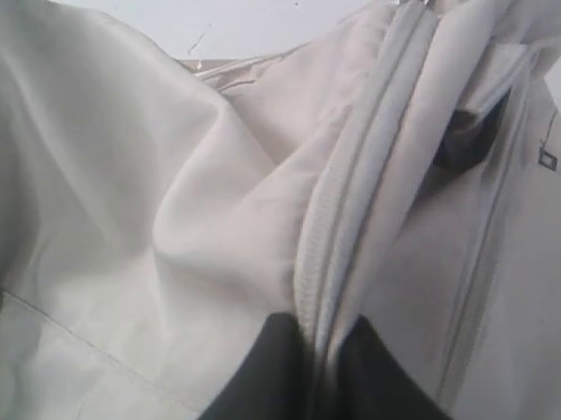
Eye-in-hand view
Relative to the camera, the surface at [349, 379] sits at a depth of 3.7 in.
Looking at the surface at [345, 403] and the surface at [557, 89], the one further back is the surface at [557, 89].
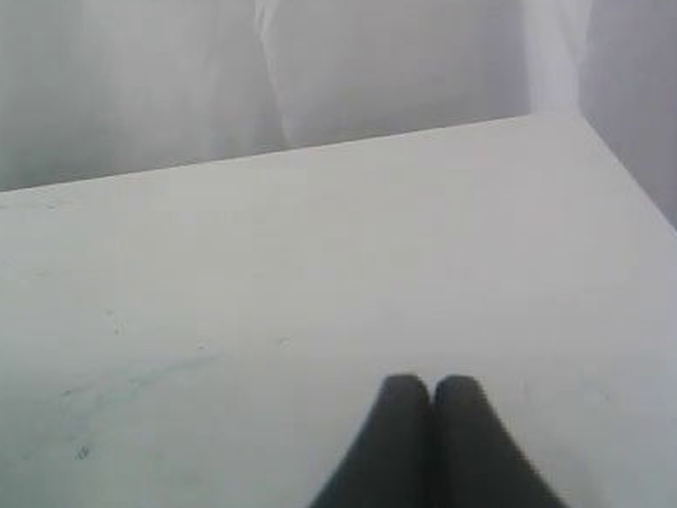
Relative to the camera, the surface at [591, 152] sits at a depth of 26.6 in.
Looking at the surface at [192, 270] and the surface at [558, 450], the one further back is the surface at [192, 270].
